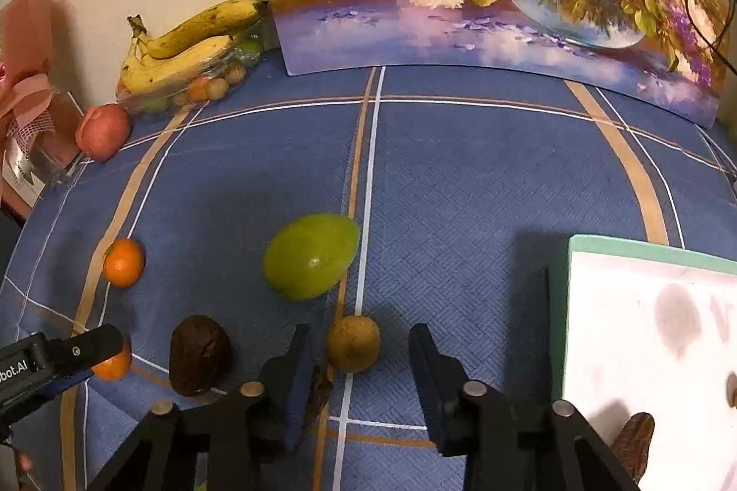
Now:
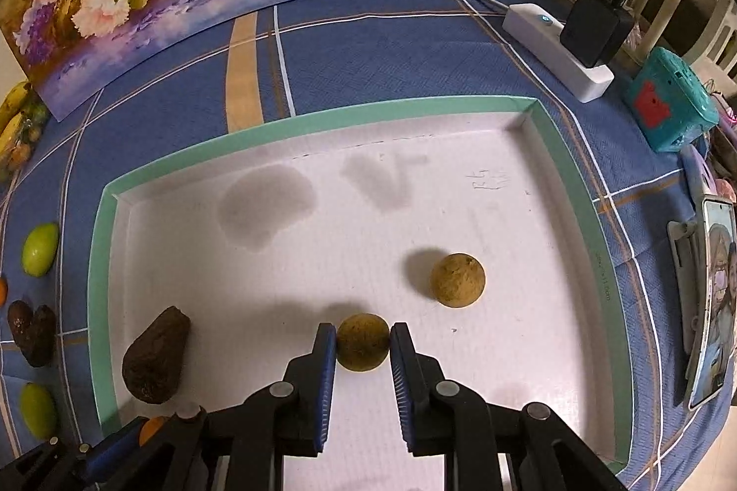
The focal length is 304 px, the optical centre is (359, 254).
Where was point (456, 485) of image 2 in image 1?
on the gripper
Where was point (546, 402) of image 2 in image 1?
out of view
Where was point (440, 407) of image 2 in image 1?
on the gripper
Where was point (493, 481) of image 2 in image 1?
on the gripper
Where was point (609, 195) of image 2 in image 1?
out of view
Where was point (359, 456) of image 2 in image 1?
out of view
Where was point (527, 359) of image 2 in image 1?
out of view
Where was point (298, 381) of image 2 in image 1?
on the gripper
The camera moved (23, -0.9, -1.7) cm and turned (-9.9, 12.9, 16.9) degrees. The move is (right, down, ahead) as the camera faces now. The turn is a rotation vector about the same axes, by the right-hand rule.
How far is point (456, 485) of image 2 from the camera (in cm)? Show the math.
Same point in image 1: it moves with the camera, so can't triangulate
Depth ≈ 4.6 cm
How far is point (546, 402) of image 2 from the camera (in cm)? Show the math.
Same point in image 1: out of view, so can't triangulate
Depth ≈ 12.7 cm
